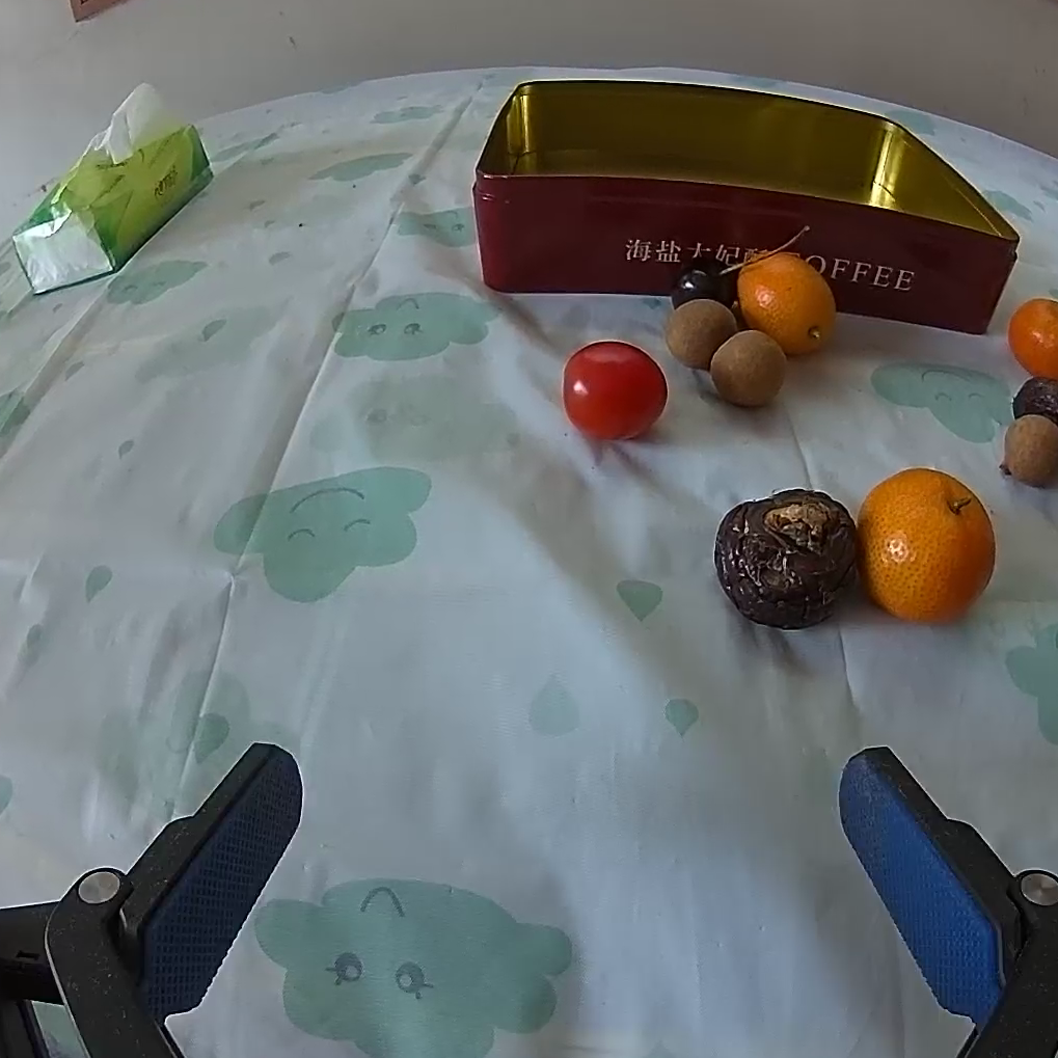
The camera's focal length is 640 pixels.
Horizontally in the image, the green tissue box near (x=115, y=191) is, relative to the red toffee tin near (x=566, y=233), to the left.
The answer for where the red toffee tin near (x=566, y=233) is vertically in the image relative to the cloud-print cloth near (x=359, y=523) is up.
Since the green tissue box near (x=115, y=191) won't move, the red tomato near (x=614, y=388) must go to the left in the image to meet it.
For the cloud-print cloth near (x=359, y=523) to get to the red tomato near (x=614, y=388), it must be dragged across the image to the right.
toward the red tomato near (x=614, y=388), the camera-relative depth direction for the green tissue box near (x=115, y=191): closer
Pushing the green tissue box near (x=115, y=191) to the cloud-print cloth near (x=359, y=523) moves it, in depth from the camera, closer
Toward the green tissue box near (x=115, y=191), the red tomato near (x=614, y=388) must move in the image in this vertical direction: up.
